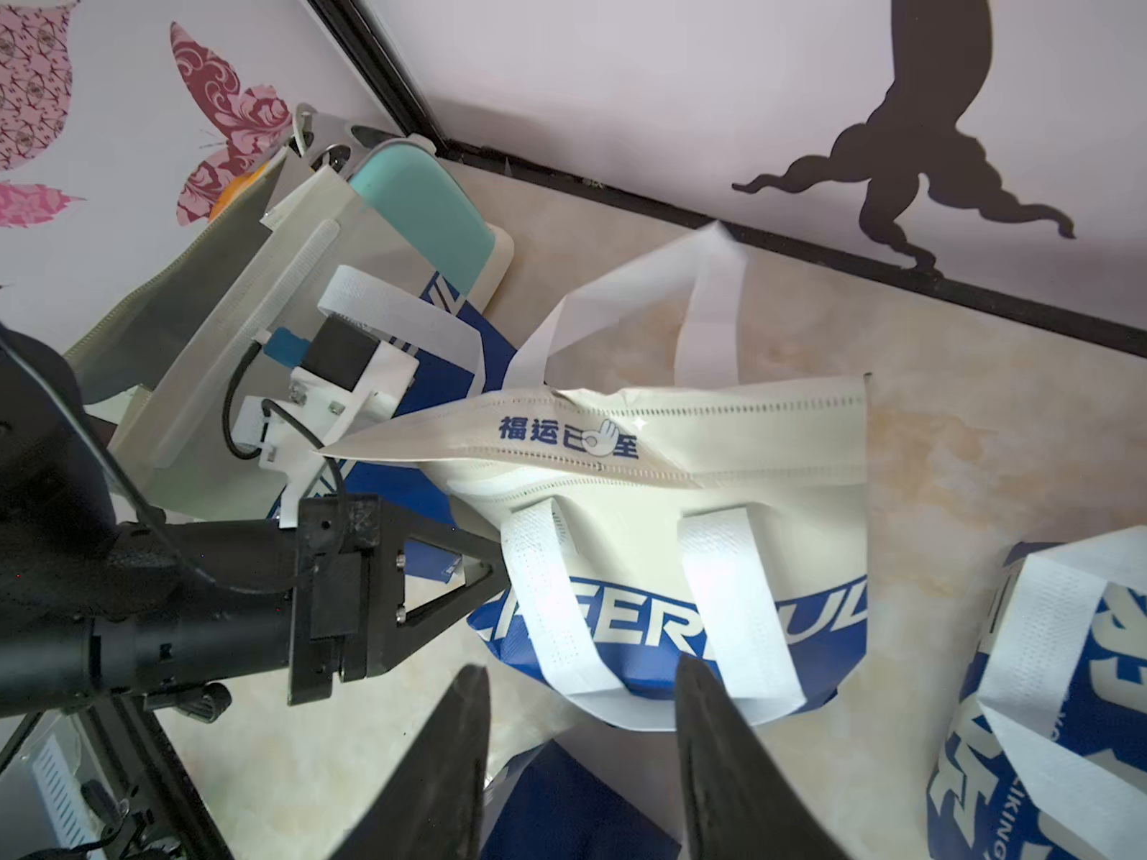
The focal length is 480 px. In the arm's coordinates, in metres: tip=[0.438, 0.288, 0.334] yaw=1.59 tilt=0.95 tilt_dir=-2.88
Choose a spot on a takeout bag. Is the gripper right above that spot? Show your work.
Takeout bag: pixel (660, 463)
Where the gripper would land: (713, 670)
Gap right in the picture ~ 0.008 m (as if seen from straight overhead; perspective puts the point's pixel left of the landing spot)
Gap up in the picture ~ 0.066 m
Picture right, in the arm's axes = (cos(yaw), sin(yaw)) = (cos(1.59), sin(1.59)) = (-0.019, 1.000)
Picture up, in the arm's axes = (-sin(yaw), cos(yaw)) = (-1.000, -0.019)
Move = gap right * picture right + gap up * picture up = 0.008 * (-0.019, 1.000) + 0.066 * (-1.000, -0.019) = (-0.066, 0.007) m
New position = tip + move = (0.438, 0.288) + (-0.066, 0.007) = (0.372, 0.295) m
Distance to move = sqrt((-0.066)**2 + 0.007**2) = 0.066 m
Lined up (within 0.02 m)? 0.066 >= 0.02, so no
